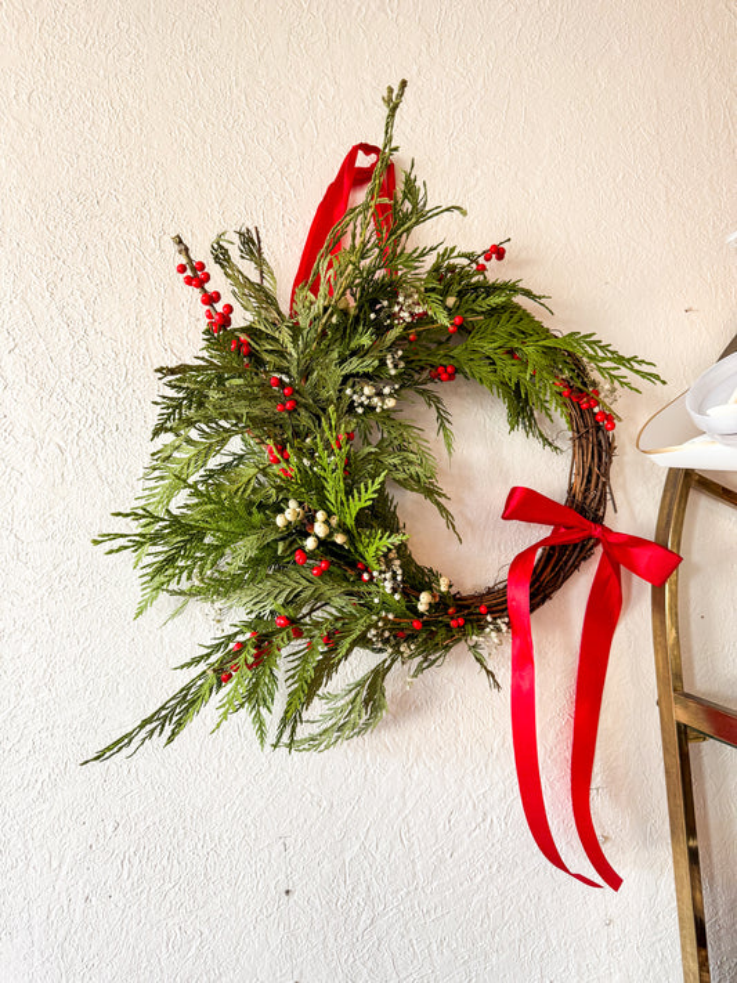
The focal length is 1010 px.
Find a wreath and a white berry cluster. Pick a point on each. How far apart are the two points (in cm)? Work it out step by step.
Wreath: pixel (339, 459), depth ≈ 79.0 cm
White berry cluster: pixel (318, 526), depth ≈ 79.5 cm
Offset across the image ≈ 5.5 cm
Depth offset = 79.5 - 79.0 = 0.5 cm
Straight-line distance = sqrt(offset across the image^2 + depth offset^2) = sqrt(5.5^2 + 0.5^2) = 5.5 cm
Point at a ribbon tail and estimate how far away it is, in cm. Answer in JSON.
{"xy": [527, 708], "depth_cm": 84.8}
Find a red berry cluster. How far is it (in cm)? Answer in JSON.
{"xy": [206, 296], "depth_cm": 81.3}
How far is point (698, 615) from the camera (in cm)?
97.3
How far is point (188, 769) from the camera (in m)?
0.860
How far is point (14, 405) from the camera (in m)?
0.848
